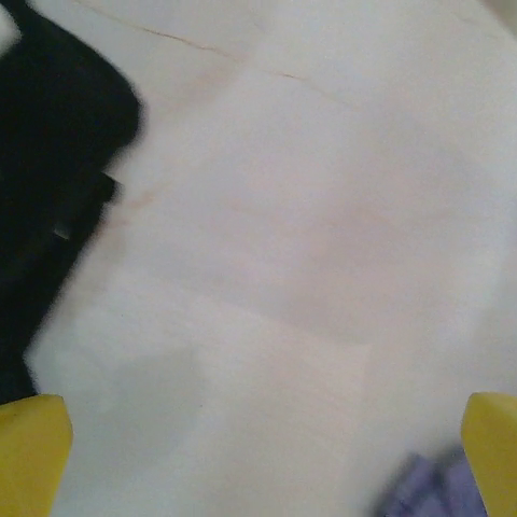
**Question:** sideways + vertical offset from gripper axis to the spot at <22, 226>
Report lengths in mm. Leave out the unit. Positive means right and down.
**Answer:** [-61, -33]

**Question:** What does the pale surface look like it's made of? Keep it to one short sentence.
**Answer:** It looks like polished marble or marble-look tile.

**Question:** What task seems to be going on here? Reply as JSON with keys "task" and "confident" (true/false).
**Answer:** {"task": "unclear, the gripper is open over a mostly bare surface with items at the edges", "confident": false}

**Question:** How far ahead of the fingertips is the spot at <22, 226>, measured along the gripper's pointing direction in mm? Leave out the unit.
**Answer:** 29

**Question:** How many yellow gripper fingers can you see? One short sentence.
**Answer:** Two yellow gripper fingers are visible.

